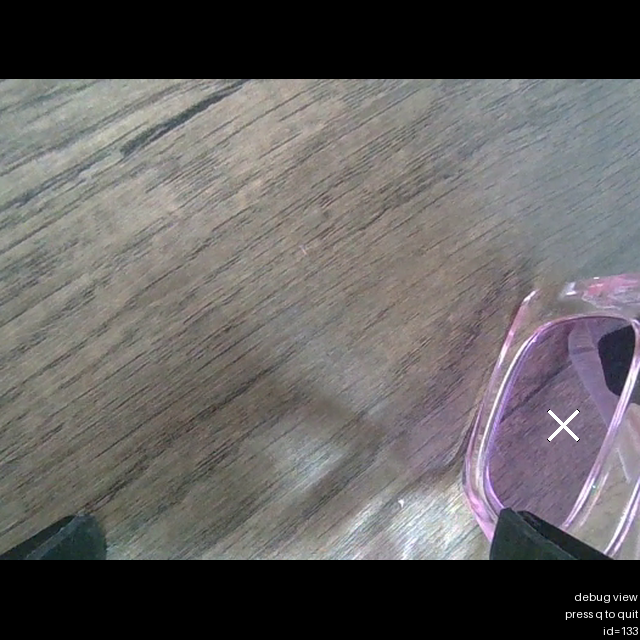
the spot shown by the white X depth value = 13.6 cm
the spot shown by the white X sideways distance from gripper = 7.7 cm right
